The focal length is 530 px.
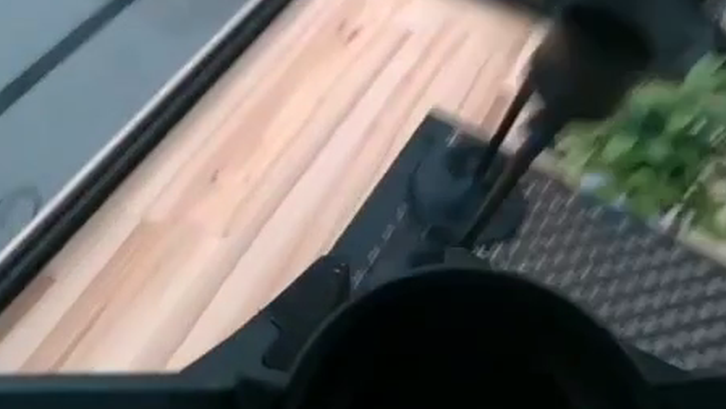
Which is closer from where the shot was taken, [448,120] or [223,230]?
[448,120]

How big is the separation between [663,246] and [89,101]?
5.212 ft

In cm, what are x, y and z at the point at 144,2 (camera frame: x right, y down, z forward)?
(-72.8, -67.3, 169.4)

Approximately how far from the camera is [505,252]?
293 millimetres

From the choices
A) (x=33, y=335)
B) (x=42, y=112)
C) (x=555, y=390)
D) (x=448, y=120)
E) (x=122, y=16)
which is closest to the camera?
(x=555, y=390)

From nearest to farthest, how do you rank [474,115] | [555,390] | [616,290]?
[555,390] → [616,290] → [474,115]

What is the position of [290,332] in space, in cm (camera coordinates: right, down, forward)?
(-1.0, 1.7, 7.0)

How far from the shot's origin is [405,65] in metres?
0.53

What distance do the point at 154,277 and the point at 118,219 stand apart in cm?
6.3

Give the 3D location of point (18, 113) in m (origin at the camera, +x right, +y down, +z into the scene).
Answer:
(-0.998, -0.262, 1.473)

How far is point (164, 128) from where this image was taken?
0.47m

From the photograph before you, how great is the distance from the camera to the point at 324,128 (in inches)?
19.18

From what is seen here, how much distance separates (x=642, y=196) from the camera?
326 millimetres

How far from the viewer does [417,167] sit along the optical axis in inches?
11.99

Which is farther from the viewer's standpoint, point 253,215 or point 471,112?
point 471,112

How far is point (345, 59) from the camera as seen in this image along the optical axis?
52.8cm

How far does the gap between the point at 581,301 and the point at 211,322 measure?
264 millimetres

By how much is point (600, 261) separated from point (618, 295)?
2.0cm

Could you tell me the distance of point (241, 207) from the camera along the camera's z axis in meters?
0.45

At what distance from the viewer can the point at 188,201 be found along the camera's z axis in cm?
44.5

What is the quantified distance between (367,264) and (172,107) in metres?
0.28

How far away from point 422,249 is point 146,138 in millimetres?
293

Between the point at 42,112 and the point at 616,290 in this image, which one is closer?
the point at 616,290
